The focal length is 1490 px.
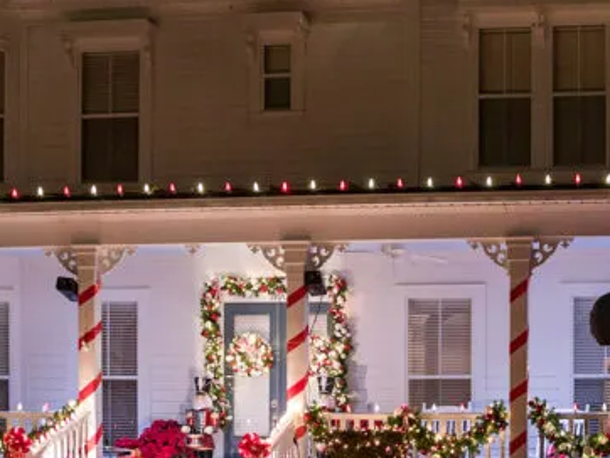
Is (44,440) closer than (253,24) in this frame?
Yes

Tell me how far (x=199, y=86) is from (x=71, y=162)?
6.41ft

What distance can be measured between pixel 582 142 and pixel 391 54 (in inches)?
103

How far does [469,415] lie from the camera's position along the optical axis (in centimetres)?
1661

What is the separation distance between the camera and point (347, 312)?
19.5m

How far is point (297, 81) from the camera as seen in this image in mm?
18973

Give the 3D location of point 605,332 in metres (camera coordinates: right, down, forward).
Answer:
(2.73, 0.94, 13.59)

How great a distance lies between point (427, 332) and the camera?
19.6 m

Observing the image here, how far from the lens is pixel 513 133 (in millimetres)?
18492

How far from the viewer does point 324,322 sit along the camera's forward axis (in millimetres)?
19563

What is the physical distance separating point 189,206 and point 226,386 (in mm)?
3461

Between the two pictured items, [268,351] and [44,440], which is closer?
[44,440]

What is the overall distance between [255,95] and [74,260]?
11.0 feet

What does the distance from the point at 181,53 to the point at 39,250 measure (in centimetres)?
319

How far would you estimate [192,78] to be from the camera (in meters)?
19.3

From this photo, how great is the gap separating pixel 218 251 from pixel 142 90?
7.67ft

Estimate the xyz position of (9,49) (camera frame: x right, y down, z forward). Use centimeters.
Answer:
(-392, -238, 1965)

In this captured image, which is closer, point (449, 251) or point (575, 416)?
point (575, 416)

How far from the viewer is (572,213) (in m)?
16.6

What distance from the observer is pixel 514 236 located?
1664cm

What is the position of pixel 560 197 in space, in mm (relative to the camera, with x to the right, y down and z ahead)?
(2778, -340, 16266)
